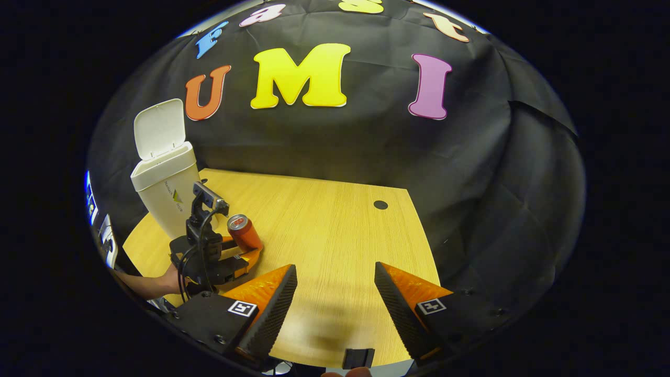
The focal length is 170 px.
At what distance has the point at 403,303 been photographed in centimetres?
7.4

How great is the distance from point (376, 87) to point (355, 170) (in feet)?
1.18

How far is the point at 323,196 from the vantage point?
24.23 inches

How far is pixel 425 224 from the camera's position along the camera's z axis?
28.86 inches

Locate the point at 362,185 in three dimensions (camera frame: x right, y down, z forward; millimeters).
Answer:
(116, -43, 708)

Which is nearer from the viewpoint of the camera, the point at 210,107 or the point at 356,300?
the point at 356,300

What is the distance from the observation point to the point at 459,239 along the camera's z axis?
64.0cm

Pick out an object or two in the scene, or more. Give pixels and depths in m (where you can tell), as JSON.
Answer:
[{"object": "can", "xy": [244, 233], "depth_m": 0.310}, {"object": "desk", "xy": [335, 230], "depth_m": 0.477}, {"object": "bin", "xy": [166, 191]}]

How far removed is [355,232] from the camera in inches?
18.64

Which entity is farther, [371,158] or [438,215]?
[438,215]

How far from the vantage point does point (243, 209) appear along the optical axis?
0.51 metres

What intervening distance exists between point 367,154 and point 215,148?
67.5 cm

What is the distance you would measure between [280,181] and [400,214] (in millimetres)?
502

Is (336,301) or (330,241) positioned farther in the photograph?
(330,241)

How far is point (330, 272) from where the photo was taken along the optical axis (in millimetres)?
351

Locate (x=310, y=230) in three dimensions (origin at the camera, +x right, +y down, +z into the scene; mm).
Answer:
(-73, 118, 468)

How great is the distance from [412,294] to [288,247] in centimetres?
37.5

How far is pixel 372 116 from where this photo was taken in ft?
1.57
